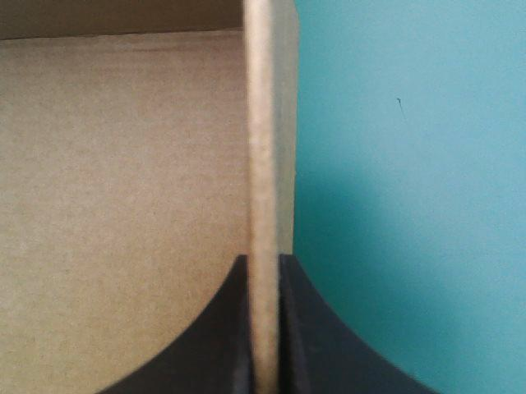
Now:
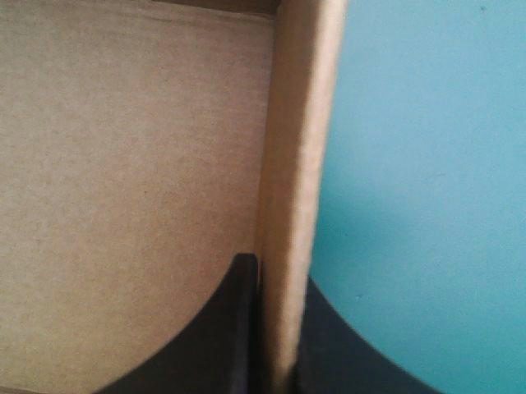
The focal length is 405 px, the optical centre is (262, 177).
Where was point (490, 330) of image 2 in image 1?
[426, 298]
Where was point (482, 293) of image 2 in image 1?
[417, 270]
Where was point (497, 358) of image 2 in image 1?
[435, 319]
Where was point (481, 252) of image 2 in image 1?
[412, 242]
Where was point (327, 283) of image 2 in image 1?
[315, 266]
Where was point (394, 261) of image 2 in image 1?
[357, 250]
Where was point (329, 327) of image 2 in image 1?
on the gripper
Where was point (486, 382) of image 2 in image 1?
[430, 338]
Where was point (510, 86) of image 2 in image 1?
[417, 140]
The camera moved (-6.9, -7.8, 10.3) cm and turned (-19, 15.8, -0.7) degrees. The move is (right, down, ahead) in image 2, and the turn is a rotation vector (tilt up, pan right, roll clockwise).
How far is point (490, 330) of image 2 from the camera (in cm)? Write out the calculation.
Same point in image 1: (426, 298)
Lens distortion: small
Corrected for the turn = (426, 298) rotated by (19, -15.8, 0.7) degrees = (301, 157)
Parallax in x = 301 - 490 = -189 px
Pixels from centre = 301 - 262 = 39 px
Depth = (focal length * move right - pixels from centre * move ahead) / parallax = (405 * (-6.9) - 39 * 10.3) / (-189) = (-2794.5 - 401.7) / (-189) = -3196.2 / (-189) = 16.9 cm
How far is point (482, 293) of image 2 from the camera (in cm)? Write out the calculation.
Same point in image 1: (417, 270)
Lens distortion: small
Corrected for the turn = (417, 270) rotated by (19, -15.8, 0.7) degrees = (296, 133)
Parallax in x = 296 - 482 = -186 px
Pixels from centre = 296 - 262 = 34 px
Depth = (focal length * move right - pixels from centre * move ahead) / parallax = (405 * (-6.9) - 34 * 10.3) / (-186) = (-2794.5 - 350.2) / (-186) = -3144.7 / (-186) = 16.9 cm
